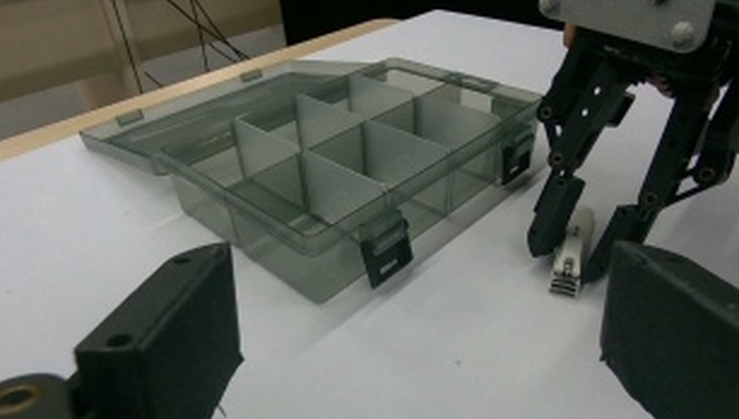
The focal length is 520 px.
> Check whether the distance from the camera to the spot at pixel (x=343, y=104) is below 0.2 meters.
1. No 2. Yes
1. No
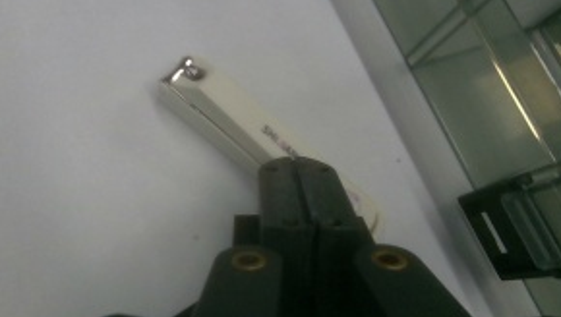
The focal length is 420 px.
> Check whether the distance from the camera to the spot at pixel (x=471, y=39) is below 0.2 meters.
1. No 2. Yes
2. Yes
